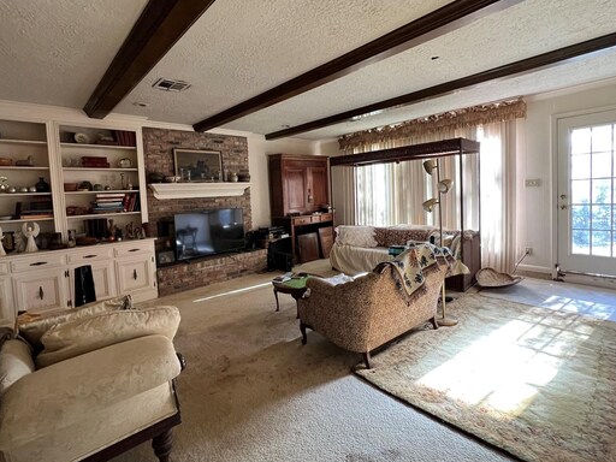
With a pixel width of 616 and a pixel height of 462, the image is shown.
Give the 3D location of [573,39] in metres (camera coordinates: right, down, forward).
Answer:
(2.27, -1.67, 2.69)

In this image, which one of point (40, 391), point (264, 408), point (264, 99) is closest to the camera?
point (40, 391)

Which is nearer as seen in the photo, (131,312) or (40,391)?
(40,391)

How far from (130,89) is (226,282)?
3258mm

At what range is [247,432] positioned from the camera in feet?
6.25

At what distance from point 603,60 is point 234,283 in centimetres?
531

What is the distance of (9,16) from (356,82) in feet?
9.70

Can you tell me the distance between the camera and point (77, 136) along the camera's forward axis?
380 cm

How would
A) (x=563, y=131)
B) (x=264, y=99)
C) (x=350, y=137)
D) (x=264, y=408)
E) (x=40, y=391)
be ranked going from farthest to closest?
(x=350, y=137)
(x=563, y=131)
(x=264, y=99)
(x=264, y=408)
(x=40, y=391)

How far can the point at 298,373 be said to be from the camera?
2.48m

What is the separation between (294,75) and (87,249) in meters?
3.32

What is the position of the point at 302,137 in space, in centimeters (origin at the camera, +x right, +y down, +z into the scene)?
(-16, -211, 667)

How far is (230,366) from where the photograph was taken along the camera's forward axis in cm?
259

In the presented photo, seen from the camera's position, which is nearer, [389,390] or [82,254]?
[389,390]

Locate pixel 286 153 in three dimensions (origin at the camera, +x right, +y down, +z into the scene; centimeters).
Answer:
(-49, -170, 645)

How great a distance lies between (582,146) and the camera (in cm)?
428

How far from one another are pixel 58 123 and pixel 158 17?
9.41ft

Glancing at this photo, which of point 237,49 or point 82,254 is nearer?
point 237,49

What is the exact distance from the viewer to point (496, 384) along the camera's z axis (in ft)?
7.60

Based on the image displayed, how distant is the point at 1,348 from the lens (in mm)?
1280

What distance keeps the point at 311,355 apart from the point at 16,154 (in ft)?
14.0

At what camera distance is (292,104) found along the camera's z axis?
3.99 meters

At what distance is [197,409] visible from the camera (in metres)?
2.09
